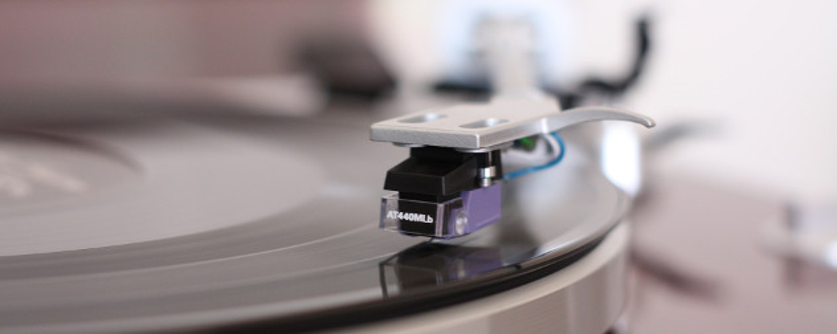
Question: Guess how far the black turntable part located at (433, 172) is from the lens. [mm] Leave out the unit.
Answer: 221

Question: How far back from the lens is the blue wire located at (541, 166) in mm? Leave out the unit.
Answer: 254

